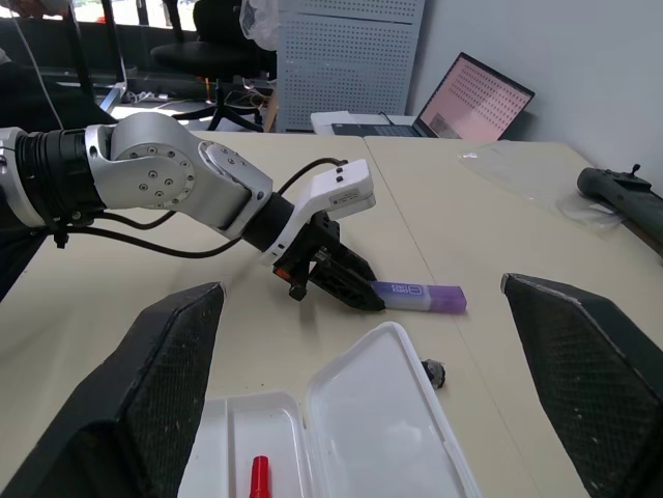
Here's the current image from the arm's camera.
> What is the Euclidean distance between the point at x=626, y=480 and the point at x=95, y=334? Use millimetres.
356mm
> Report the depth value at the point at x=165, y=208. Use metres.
0.29m
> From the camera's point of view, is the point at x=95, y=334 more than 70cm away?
Nope
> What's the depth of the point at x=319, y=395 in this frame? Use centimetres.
27cm
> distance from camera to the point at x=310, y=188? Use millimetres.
321mm
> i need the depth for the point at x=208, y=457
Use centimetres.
26cm
